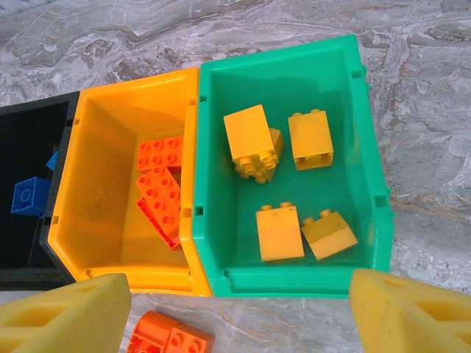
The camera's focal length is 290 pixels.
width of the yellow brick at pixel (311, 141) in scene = 1.2 inches.
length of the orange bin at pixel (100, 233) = 7.0 inches.
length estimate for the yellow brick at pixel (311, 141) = 1.9 inches.
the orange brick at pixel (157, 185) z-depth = 10.3 inches.
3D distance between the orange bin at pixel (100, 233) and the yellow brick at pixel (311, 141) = 8.0 inches.
